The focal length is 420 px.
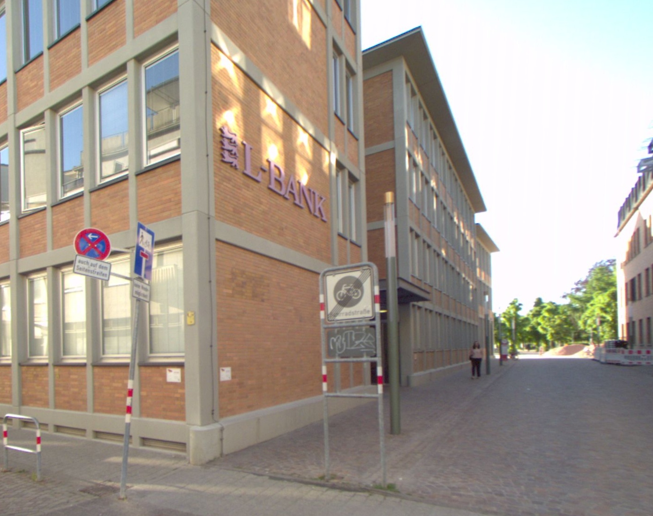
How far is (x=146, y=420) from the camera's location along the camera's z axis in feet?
20.0

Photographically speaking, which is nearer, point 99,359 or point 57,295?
point 99,359

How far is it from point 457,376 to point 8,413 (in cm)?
2073

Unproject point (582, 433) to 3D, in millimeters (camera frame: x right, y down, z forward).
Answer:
(4776, 3400, 8799)

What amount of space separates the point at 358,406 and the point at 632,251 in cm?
4223

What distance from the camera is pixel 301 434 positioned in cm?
812

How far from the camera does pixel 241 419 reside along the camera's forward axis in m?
6.75

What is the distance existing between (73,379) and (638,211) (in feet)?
153

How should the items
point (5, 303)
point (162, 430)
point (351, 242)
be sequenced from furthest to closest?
point (351, 242) → point (5, 303) → point (162, 430)

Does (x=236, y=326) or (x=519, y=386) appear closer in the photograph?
(x=236, y=326)

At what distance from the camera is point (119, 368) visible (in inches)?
264

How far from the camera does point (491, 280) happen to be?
5345 cm

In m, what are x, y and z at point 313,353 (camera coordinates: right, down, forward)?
(-0.35, 2.16, 9.66)

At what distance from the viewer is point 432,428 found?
9.20 meters

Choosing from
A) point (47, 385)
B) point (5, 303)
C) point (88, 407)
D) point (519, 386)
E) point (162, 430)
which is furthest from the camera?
point (519, 386)

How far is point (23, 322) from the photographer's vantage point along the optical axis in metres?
8.00

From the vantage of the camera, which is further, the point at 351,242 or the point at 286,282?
the point at 351,242

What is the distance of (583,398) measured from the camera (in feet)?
45.5

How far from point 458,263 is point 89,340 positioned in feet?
89.2

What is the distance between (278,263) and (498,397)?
9968 millimetres

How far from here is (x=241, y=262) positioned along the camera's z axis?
289 inches

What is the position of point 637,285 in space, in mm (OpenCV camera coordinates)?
(25560, 2968, 42678)

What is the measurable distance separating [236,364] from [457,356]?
939 inches
